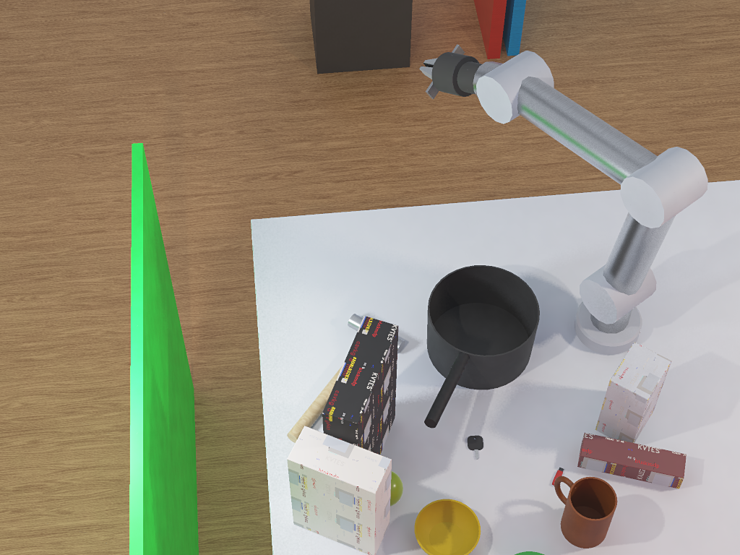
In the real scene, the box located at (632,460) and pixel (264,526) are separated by 3.2 ft, point to point.
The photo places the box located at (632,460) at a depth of 7.1 ft.
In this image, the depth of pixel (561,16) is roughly 12.5 ft.
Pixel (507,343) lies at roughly 7.7 ft from the camera.
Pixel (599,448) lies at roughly 7.1 ft from the camera.
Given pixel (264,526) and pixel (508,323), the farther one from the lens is pixel (264,526).
